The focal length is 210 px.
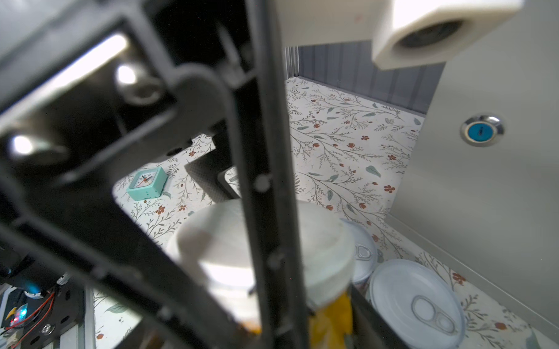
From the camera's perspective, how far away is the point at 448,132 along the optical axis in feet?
0.669

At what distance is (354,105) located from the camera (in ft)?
1.882

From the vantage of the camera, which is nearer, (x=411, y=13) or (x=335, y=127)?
(x=411, y=13)

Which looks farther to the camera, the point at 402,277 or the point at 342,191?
the point at 342,191

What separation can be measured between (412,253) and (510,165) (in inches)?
6.11

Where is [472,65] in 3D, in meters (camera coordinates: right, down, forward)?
(0.148, -0.079, 0.169)

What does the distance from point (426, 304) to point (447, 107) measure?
6.65 inches

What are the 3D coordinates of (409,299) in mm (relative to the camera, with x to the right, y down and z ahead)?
(122, 110, 206)

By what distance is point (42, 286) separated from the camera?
279 mm

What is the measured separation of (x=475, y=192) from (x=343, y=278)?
22.6 cm

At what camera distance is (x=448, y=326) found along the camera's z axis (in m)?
0.191

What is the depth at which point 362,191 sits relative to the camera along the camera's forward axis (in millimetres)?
374

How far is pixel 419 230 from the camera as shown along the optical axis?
0.943 feet

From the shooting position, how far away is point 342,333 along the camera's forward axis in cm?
6.8

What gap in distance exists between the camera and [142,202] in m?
0.411

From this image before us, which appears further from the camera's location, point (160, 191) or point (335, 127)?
point (335, 127)

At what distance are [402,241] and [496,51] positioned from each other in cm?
22.8
